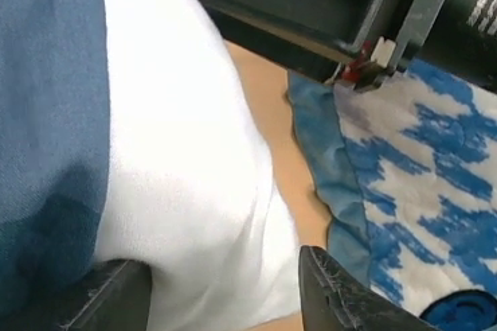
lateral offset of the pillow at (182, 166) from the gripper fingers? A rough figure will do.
1 cm to the left

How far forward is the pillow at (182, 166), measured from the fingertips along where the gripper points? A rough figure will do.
1 cm

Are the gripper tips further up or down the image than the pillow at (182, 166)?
down

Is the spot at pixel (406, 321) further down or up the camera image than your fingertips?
down

